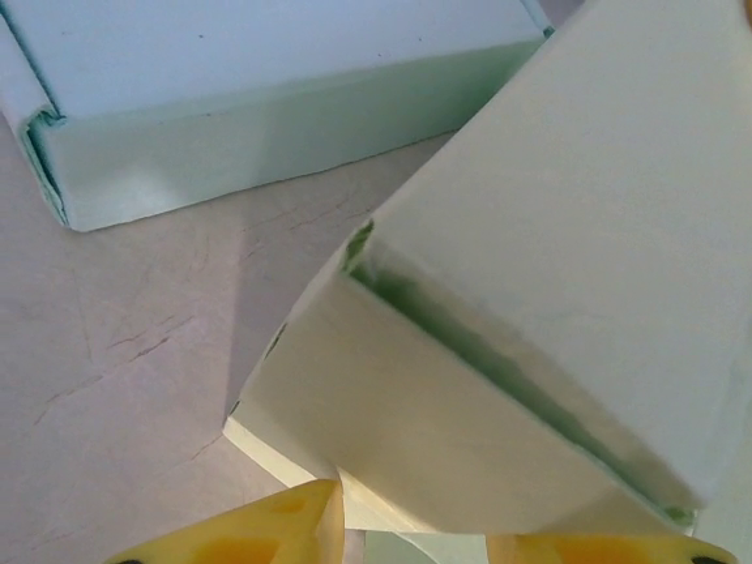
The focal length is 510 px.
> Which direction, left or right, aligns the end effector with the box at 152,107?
left
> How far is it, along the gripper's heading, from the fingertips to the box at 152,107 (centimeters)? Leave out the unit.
3.9
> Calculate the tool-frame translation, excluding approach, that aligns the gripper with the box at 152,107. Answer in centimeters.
5.1 to the left and 6.5 up
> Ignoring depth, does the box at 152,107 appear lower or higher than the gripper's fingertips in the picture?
higher
